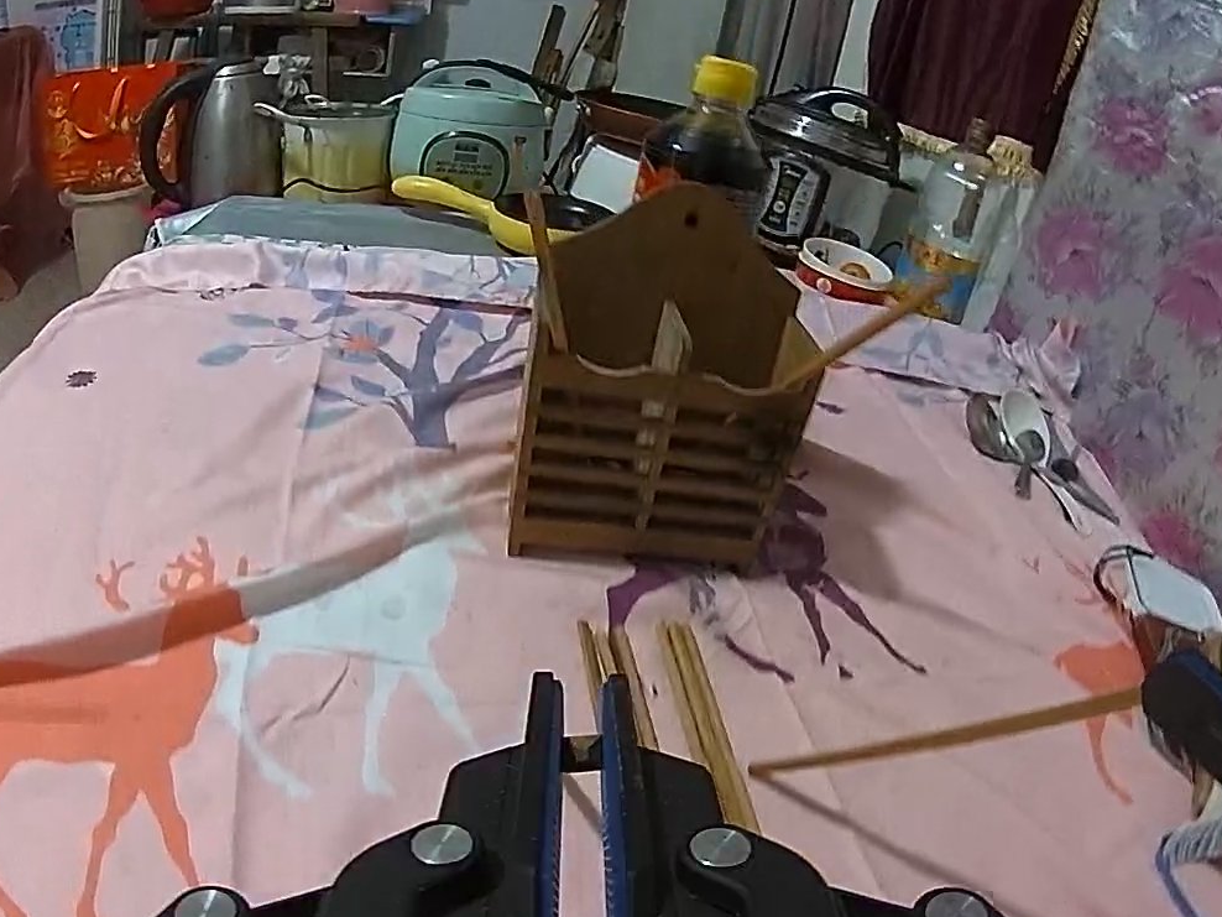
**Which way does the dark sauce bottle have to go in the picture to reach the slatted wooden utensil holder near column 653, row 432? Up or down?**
Down

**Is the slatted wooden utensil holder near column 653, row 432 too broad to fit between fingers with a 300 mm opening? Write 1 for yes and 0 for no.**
0

